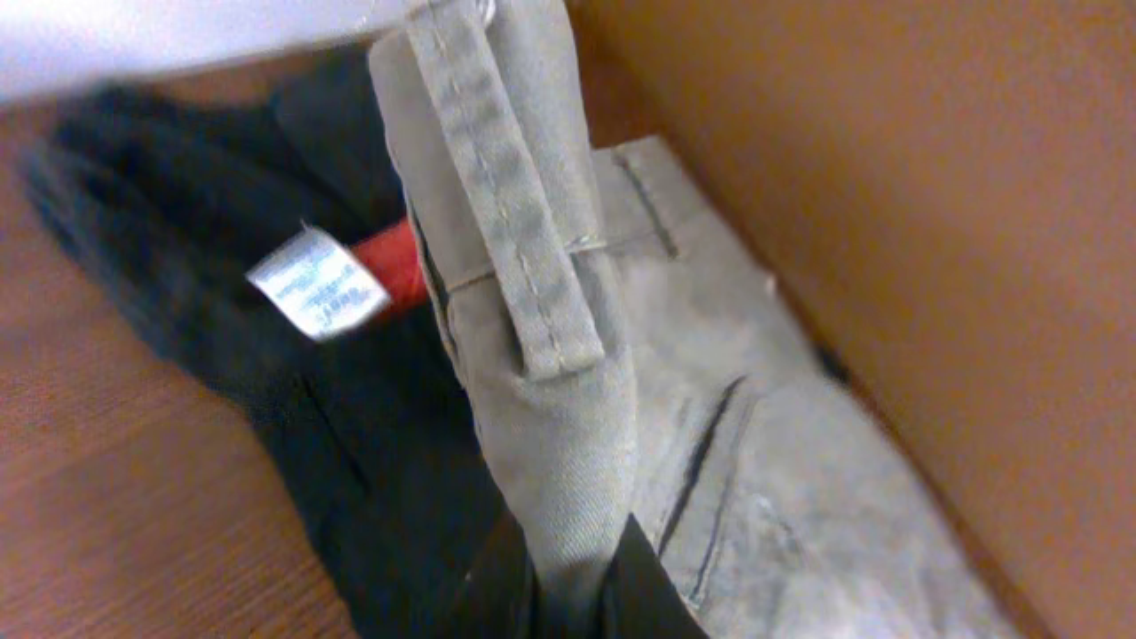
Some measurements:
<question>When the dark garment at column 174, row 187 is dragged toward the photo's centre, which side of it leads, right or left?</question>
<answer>Right.</answer>
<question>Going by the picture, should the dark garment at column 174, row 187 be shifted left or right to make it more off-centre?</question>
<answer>Left.</answer>
